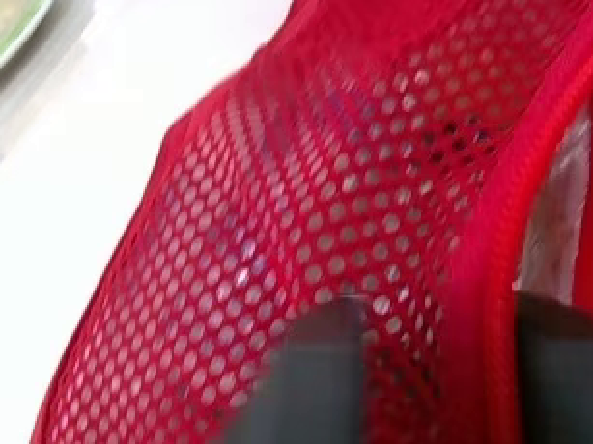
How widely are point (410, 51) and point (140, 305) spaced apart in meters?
0.07

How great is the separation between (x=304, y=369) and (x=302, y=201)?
0.06m

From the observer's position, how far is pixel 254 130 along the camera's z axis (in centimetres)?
15.0

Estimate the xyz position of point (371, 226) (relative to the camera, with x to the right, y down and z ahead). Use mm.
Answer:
(12, 1, 116)

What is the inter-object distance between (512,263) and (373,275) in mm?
25

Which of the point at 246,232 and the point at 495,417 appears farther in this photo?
the point at 246,232

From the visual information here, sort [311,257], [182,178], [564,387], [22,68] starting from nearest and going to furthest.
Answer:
[564,387] < [311,257] < [182,178] < [22,68]

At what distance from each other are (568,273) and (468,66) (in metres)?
0.04

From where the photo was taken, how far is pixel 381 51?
14.3 cm

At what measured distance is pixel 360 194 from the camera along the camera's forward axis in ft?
0.40

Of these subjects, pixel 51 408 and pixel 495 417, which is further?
pixel 51 408

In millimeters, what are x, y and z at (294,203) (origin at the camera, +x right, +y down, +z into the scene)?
(0, -3, 128)

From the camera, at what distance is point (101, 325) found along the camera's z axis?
0.15 metres

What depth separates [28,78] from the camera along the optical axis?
389 mm

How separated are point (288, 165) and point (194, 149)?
32mm

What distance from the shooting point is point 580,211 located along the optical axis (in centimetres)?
12.2

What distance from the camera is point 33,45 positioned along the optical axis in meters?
0.42

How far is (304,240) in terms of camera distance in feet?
0.40

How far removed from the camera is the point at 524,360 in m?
0.07

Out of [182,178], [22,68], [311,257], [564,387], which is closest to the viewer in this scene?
[564,387]

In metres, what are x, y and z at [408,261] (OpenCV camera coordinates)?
(0.016, 0.006, 0.108)
